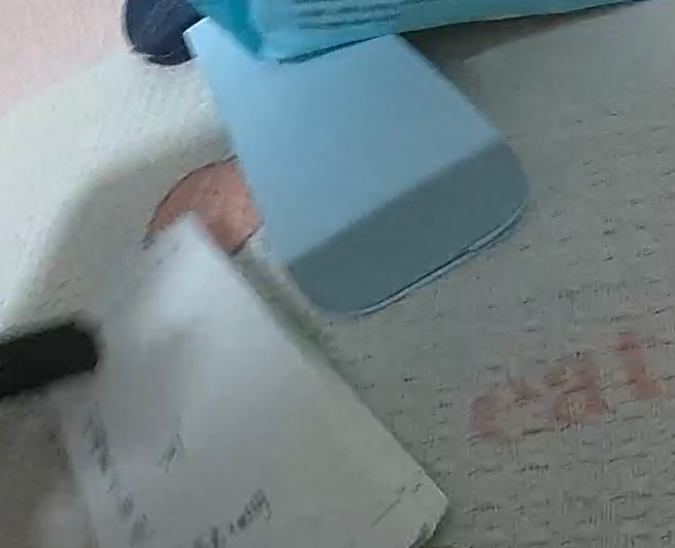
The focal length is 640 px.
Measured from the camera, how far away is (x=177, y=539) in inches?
5.47

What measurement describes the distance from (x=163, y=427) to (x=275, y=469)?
0.043 meters

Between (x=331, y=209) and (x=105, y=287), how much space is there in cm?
12.0

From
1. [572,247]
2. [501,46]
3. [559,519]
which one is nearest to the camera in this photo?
[559,519]

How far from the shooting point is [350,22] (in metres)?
0.182

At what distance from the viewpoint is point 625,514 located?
0.105 m

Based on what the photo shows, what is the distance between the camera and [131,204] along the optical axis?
10.18 inches

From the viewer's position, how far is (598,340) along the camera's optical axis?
0.129m

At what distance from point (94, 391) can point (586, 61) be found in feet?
0.615

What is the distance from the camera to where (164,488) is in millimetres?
151

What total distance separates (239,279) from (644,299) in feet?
0.364

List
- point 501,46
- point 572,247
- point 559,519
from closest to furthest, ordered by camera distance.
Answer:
1. point 559,519
2. point 572,247
3. point 501,46

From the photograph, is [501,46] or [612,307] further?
[501,46]

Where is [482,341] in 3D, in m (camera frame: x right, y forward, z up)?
(0.033, 0.142, -0.015)

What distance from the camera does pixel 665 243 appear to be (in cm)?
13.5

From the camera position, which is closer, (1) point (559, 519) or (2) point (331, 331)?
(1) point (559, 519)

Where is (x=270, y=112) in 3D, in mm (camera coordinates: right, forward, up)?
(-19, 182, 48)

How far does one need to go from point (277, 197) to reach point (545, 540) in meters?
0.101

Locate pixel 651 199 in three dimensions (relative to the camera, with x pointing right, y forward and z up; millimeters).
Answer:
(77, 144, 22)

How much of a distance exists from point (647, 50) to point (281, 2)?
0.110 meters

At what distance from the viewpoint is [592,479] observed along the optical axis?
11.2 centimetres

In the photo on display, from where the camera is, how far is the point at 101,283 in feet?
0.771
